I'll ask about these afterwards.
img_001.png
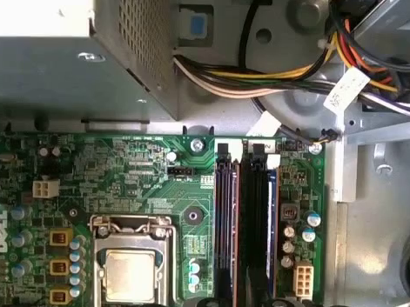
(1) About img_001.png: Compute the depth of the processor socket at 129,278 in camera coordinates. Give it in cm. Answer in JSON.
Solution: {"result_cm": 20.7}
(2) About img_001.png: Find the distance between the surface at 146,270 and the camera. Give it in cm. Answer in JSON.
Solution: {"result_cm": 20.7}
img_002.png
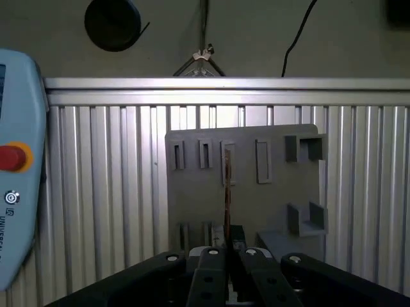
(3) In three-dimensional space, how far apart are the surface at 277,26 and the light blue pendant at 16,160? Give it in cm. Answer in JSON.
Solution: {"result_cm": 115.6}
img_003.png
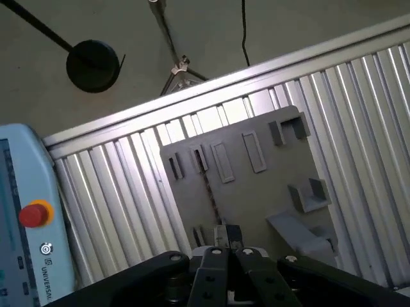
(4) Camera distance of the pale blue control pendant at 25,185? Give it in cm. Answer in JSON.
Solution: {"result_cm": 33.4}
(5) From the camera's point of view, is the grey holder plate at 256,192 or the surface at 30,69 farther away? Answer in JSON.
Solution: {"result": "surface at 30,69"}
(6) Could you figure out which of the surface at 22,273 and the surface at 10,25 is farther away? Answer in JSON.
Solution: {"result": "surface at 10,25"}
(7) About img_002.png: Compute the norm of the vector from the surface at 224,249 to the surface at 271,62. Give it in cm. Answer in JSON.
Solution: {"result_cm": 114.9}
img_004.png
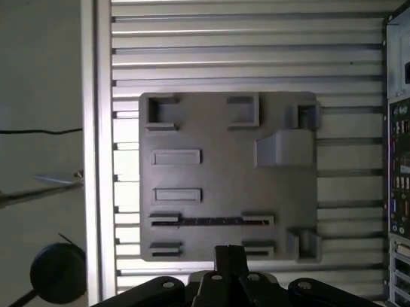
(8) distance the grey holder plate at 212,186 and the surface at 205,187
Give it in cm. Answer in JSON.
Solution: {"result_cm": 0.8}
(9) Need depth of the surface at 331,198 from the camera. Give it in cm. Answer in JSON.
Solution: {"result_cm": 36.8}
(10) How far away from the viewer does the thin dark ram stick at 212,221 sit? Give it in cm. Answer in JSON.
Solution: {"result_cm": 35.6}
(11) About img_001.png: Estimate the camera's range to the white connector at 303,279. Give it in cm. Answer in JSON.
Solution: {"result_cm": 19.7}
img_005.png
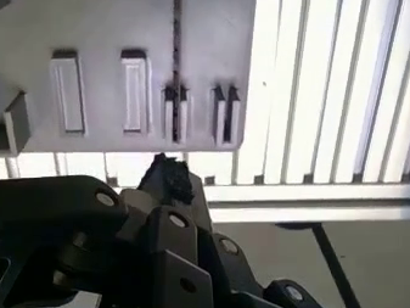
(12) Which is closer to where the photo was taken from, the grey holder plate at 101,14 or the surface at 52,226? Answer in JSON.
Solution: {"result": "surface at 52,226"}
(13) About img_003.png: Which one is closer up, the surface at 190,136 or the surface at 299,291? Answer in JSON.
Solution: {"result": "surface at 299,291"}
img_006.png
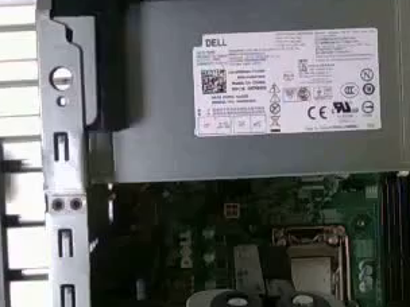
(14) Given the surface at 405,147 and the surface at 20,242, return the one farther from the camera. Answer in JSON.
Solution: {"result": "surface at 20,242"}
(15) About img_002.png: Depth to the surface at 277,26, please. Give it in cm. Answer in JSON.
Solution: {"result_cm": 112.3}
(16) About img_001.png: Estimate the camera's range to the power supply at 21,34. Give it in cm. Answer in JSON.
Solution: {"result_cm": 7.1}
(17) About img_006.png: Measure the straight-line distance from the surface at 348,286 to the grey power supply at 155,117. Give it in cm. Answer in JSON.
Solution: {"result_cm": 22.0}
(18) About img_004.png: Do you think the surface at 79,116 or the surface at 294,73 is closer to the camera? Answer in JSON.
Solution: {"result": "surface at 294,73"}
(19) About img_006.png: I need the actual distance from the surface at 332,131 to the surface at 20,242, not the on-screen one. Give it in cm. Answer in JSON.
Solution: {"result_cm": 26.1}
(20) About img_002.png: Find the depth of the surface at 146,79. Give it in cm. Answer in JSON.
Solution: {"result_cm": 33.1}
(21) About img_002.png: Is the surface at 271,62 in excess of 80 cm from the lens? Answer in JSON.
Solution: {"result": true}
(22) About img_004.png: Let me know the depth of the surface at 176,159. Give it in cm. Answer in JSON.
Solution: {"result_cm": 35.6}
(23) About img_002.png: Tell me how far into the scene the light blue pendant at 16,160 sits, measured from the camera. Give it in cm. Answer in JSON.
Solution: {"result_cm": 28.1}
